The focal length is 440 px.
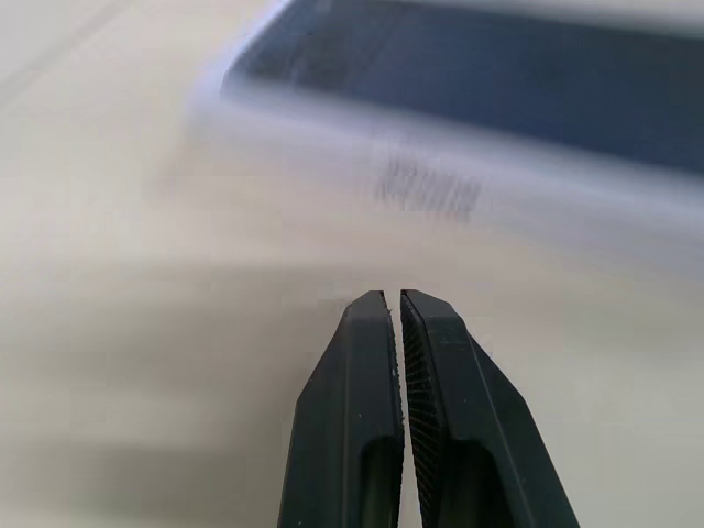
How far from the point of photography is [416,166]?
0.11 metres

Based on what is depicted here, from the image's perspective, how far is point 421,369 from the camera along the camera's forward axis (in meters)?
0.07

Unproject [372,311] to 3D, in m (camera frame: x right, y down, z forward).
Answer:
(0.004, 0.009, 0.084)

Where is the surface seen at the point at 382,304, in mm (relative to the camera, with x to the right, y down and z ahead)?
(6, 8, 90)

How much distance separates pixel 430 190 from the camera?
4.33 inches

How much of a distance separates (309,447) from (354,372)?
1.3 centimetres

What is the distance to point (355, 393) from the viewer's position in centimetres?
6.4

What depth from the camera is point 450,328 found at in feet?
0.24

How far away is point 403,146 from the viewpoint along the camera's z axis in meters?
0.12

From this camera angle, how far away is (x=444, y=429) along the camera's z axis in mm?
60

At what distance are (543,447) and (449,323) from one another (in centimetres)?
2.4

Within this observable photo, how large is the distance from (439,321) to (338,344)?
1.8 cm

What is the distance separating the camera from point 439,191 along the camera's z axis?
4.32 inches

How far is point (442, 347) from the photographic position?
7.1cm

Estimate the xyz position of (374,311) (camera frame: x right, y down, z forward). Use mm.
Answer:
(4, 9, 84)
